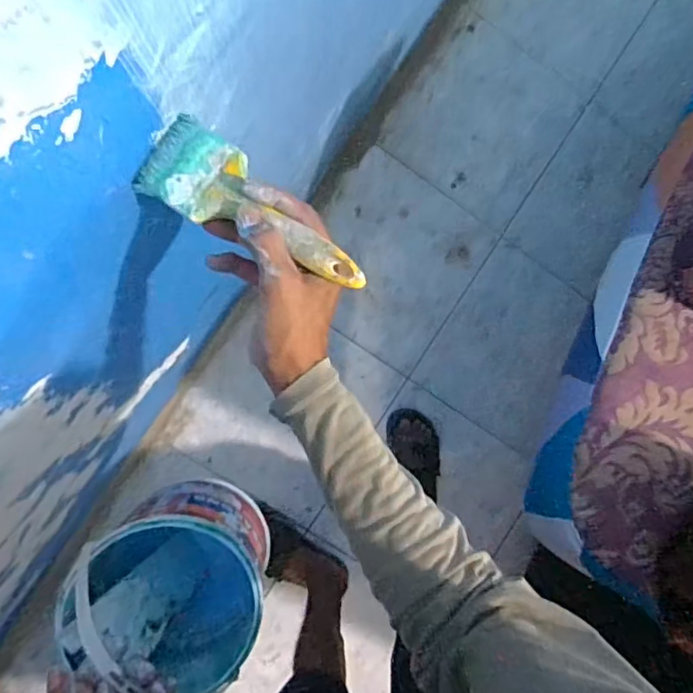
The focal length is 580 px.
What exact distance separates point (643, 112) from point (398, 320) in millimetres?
785

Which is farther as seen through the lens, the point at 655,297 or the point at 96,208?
the point at 655,297

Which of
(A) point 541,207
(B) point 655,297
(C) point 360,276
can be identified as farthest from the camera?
(A) point 541,207

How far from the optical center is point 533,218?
4.446 ft

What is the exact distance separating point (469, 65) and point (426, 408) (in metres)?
0.834

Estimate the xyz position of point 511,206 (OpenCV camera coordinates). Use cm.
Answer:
(40.4, -33.9, 136.7)

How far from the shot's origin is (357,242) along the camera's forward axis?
132.1cm

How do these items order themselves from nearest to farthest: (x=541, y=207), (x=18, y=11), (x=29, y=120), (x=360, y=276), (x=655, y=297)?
(x=18, y=11) < (x=29, y=120) < (x=360, y=276) < (x=655, y=297) < (x=541, y=207)

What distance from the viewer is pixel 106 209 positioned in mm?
435

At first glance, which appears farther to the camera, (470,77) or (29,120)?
(470,77)

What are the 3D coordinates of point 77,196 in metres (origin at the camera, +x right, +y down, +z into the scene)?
(-0.167, -0.095, 0.392)

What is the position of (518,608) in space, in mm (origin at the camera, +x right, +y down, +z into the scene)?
(121, 182, 398)

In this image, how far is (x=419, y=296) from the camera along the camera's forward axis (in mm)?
1356

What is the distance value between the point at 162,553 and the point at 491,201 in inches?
41.20

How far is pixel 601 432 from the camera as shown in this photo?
628 millimetres

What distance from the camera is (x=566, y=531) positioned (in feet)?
2.108

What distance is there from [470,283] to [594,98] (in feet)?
1.843

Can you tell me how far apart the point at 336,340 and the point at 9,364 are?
0.907 meters

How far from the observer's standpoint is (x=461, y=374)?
1345 millimetres

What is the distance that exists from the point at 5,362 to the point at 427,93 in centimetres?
116.7

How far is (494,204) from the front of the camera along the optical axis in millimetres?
1358

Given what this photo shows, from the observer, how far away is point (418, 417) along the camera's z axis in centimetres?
136.4

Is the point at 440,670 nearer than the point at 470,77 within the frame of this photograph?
Yes
